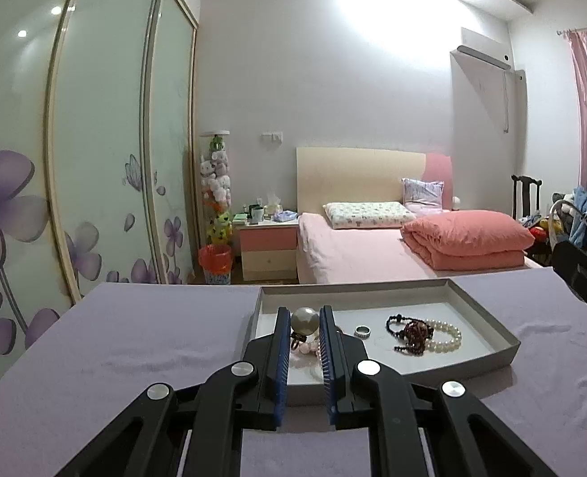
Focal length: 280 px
### Is the pink bed at (363, 255) located more distant from the camera compared to the large pearl ornament at (304, 321)?
A) No
B) Yes
B

### Is the grey tray at (502, 335) located more distant from the camera compared to the flower-printed wardrobe at (82, 157)?
A) No
B) Yes
A

### Is point (410, 178) located more distant from the camera compared to the lavender cloth at (126, 335)?
A) Yes
B) No
A

### Is point (243, 398) located more distant from the camera compared to point (431, 195)?
A) No
B) Yes
A

### Find the distance between the lavender cloth at (126, 335) and the grey tray at (502, 335).
A) 83 centimeters
B) 52 centimeters
B

### I'd like the distance from the camera to point (252, 209).
A) 213 centimeters
B) 368 centimeters
A

